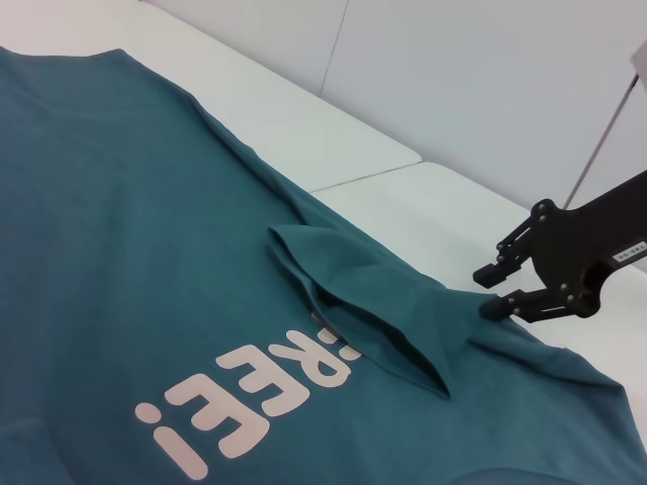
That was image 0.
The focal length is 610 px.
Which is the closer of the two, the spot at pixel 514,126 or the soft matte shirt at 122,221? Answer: the soft matte shirt at 122,221
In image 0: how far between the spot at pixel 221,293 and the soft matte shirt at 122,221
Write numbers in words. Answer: ninety-nine millimetres
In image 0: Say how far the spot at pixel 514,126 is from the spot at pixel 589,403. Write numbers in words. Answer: four hundred twenty-four millimetres
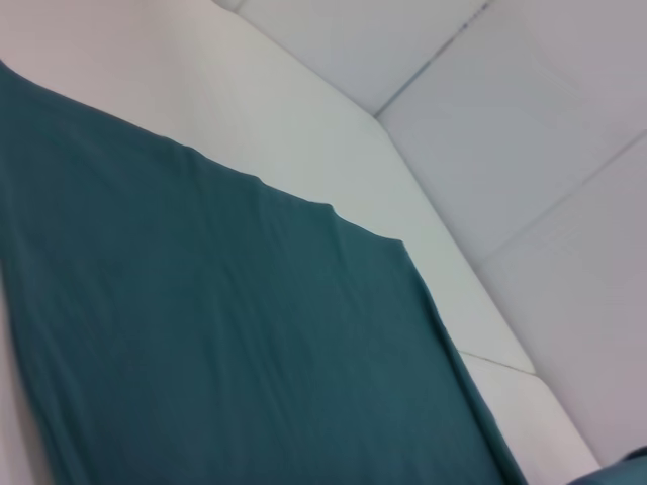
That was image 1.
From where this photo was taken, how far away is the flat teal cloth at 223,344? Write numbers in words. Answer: three hundred ninety-three millimetres
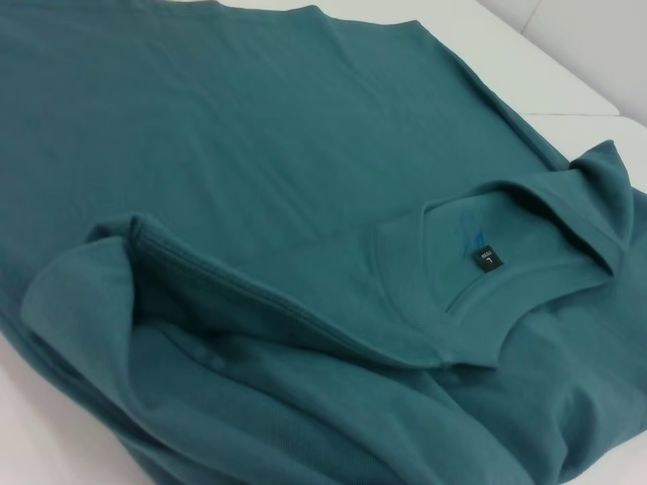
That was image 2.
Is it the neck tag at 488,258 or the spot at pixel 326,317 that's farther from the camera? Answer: the neck tag at 488,258
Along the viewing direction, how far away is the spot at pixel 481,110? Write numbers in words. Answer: five hundred eighty-six millimetres
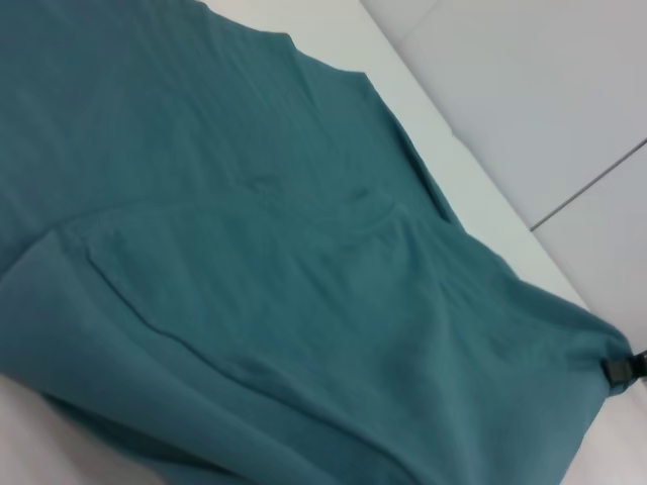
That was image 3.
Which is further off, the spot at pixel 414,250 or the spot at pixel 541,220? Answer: the spot at pixel 541,220
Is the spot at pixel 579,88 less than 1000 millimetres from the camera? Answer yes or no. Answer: yes
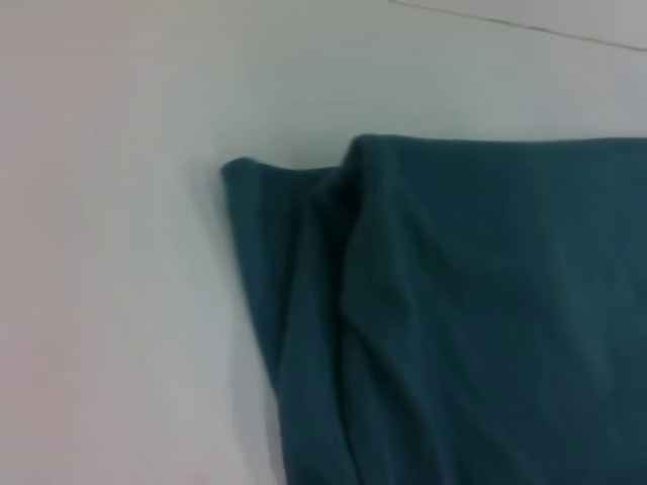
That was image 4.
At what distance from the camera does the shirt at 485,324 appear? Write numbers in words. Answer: two hundred forty-four millimetres
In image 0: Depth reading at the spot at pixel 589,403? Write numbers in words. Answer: four hundred thirty-five millimetres
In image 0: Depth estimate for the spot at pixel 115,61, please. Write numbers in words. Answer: seven hundred forty-one millimetres
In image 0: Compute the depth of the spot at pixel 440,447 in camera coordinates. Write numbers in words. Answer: three hundred fifty-four millimetres
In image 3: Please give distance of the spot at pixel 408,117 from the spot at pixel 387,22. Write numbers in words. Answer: three hundred twenty-two millimetres
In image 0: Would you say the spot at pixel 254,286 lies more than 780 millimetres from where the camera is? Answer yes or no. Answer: no
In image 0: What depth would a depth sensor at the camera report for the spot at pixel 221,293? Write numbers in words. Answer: four hundred fourteen millimetres
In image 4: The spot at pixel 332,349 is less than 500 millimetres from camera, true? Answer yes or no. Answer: yes
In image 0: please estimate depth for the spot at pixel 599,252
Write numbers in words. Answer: three hundred ninety-eight millimetres
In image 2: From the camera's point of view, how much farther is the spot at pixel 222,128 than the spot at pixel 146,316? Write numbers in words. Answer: one hundred twenty millimetres
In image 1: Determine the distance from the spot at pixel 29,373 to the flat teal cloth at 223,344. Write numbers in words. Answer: one hundred thirty-two millimetres
